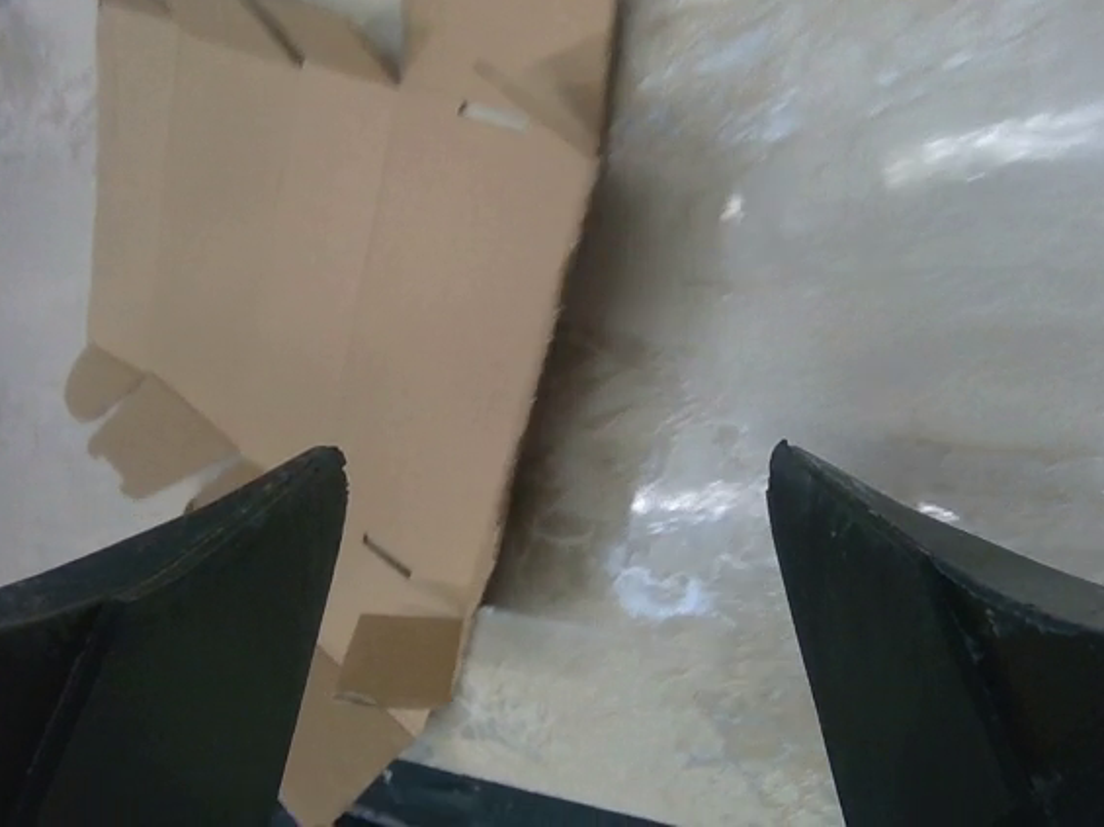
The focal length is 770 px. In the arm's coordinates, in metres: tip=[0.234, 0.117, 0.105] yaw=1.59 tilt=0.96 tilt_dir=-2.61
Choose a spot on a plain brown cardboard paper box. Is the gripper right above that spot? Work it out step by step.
Plain brown cardboard paper box: at (335, 241)
Spot straight below the gripper: (738, 410)
Offset right in the image: about -0.169 m
Offset up in the image: about 0.056 m
Image right, in the arm's axes = (cos(yaw), sin(yaw)) = (cos(1.59), sin(1.59)) = (-0.019, 1.000)
Image up, in the arm's axes = (-sin(yaw), cos(yaw)) = (-1.000, -0.019)
Move = offset right * image right + offset up * image up = -0.169 * (-0.019, 1.000) + 0.056 * (-1.000, -0.019) = (-0.053, -0.170) m
Target = tip + move = (0.234, 0.117) + (-0.053, -0.170) = (0.181, -0.053) m
Length of the move = sqrt((-0.053)^2 + (-0.170)^2) = 0.178 m
Lined up (within 0.02 m)? 0.178 >= 0.02, so no
